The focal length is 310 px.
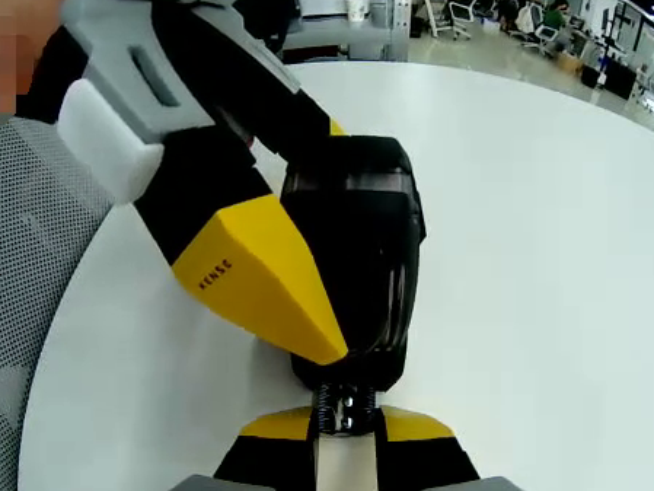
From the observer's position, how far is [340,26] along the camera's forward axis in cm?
80.0

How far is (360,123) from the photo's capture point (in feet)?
0.882

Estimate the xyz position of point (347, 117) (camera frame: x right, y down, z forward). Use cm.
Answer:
(1.9, -12.3, 27.7)

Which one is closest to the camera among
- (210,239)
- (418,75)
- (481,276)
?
(210,239)

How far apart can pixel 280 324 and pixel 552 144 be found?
32.2 cm

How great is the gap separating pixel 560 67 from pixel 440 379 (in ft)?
16.104

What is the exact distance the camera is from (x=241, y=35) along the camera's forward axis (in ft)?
0.376

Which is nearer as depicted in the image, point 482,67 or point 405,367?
point 405,367

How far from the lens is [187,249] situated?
66mm

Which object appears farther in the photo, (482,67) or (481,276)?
(482,67)

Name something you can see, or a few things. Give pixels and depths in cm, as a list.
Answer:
- tape measure [363, 257]: 8.4 cm

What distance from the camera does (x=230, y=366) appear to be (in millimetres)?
137

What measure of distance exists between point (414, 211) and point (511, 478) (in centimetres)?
12.6

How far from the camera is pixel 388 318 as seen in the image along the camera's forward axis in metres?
0.086

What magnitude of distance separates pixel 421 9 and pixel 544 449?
5121mm

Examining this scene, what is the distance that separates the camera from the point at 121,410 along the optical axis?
121 millimetres

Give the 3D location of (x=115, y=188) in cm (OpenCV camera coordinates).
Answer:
(-4.7, -1.3, 5.7)

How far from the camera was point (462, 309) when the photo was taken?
147 millimetres
